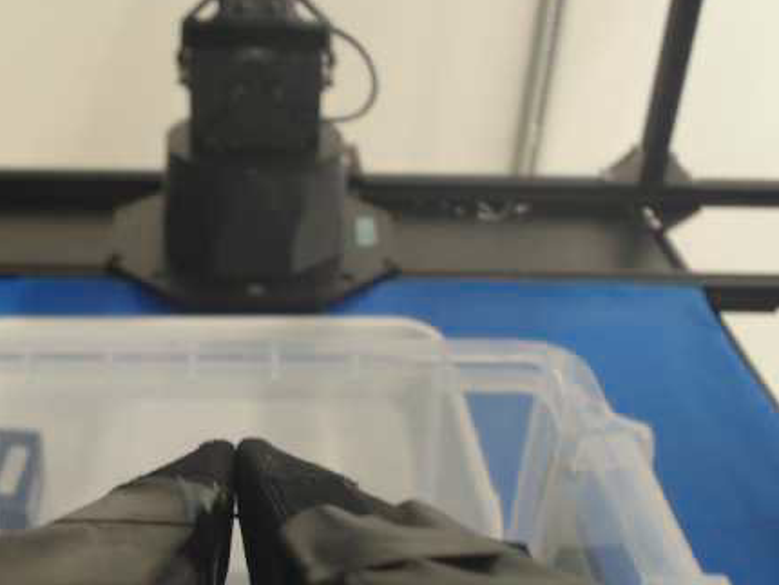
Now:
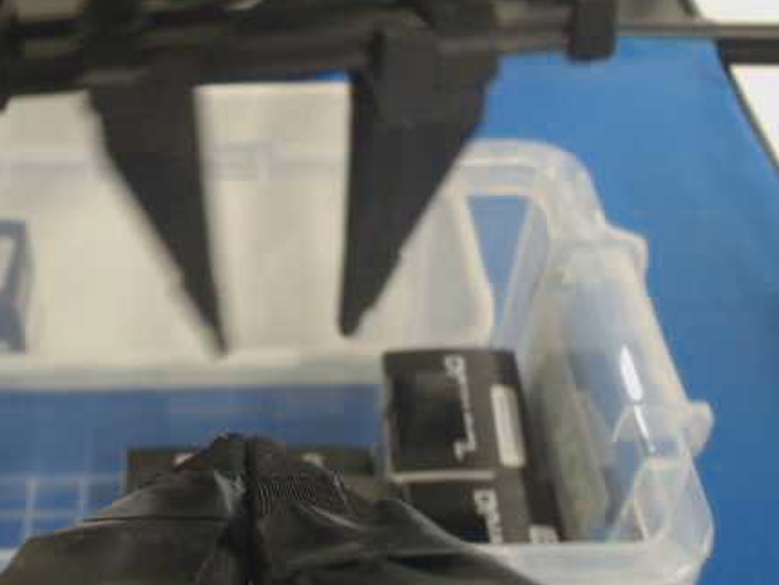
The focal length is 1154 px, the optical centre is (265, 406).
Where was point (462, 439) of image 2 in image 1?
out of view
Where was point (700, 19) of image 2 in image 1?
[687, 270]
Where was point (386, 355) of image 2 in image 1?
hidden
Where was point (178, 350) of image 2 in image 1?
hidden
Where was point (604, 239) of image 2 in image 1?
[611, 428]
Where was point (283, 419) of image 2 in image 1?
out of view
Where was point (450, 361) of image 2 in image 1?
hidden
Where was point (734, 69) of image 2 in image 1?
[724, 316]
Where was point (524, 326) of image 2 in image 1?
[536, 525]
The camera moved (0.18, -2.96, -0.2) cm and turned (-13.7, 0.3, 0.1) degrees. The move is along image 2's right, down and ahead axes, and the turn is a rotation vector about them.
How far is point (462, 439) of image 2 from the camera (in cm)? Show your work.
In image 1: out of view, so can't triangulate
Estimated depth ≈ 39.9 cm
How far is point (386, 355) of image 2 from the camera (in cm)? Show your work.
In image 1: hidden, so can't triangulate
Estimated depth ≈ 43.3 cm
